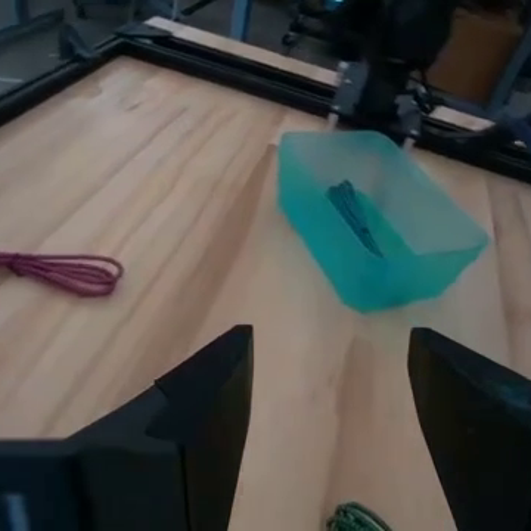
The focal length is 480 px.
Prompt: Euclidean distance, fingertips → the teal tray at (438,257)?
[1] 41.4 cm [2] 58.3 cm [3] 29.4 cm
Response: [3]

